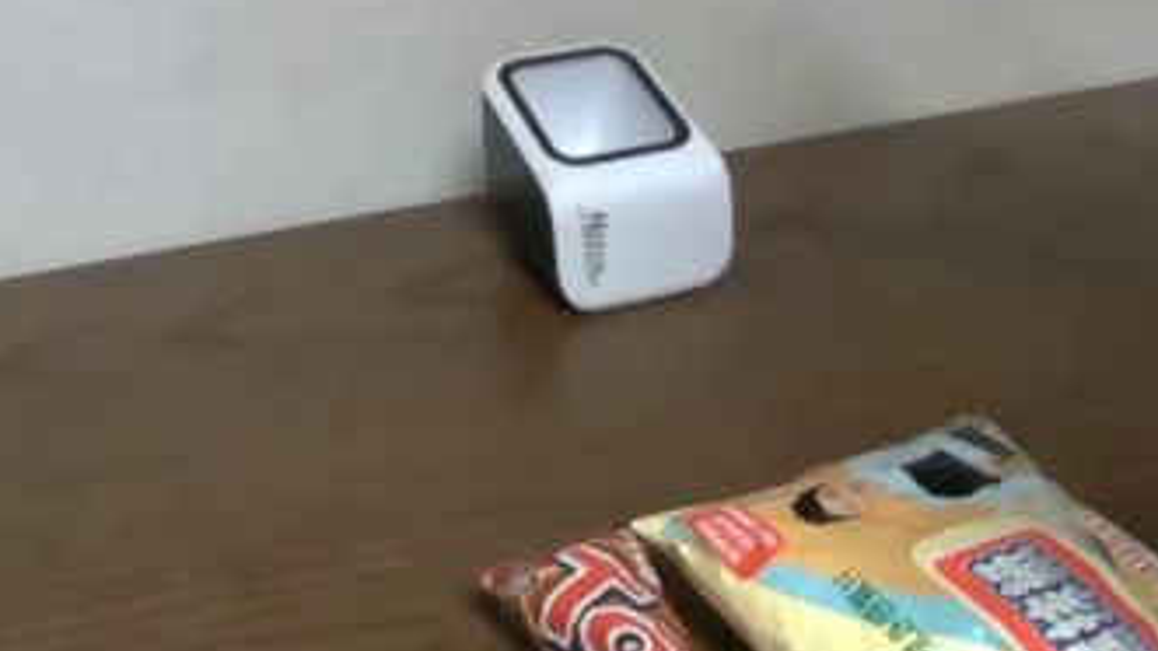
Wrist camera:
[request] Determine whether the white barcode scanner is narrower than 6.7 cm.
[reply] No
[request] The white barcode scanner at (x=606, y=173) from the packet at (x=967, y=617), distance? Roughly is fine. Reply in plain English.
[reply] Roughly 27 cm in a straight line.
[request] Find the depth of the packet at (x=967, y=617). Roughly is fine. Reply in plain English.
[reply] Roughly 28 cm.
